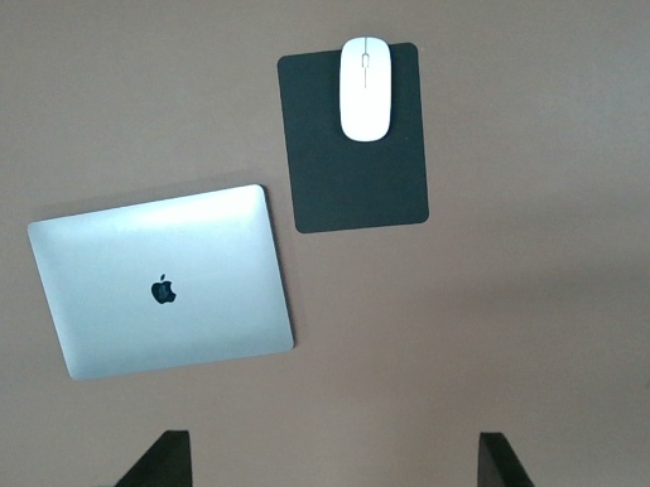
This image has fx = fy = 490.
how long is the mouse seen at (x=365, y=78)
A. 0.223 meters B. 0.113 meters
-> B
